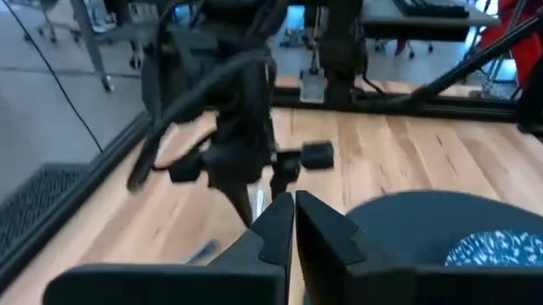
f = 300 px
- Measure how far the point at (23,83) and the point at (232,257) are from each other. [meters]
- 3.656 meters.
- Measure how far the point at (350,90) and the point at (41,159) are from each other. [meters]
- 2.021 meters.
- Measure how far the point at (85,241) and the point at (480,289) are from each other. [meters]
- 0.424 meters.
- Give the depth of the point at (232,257) relative to the camera. [meters]
- 0.061 meters.
- Estimate depth: the point at (85,241). [meters]
- 0.360 meters.
- The point at (281,82) closer than 1 meter to the lens? True or false?
- True.
- Let me know the depth of the point at (350,90). [meters]
- 0.620 meters.
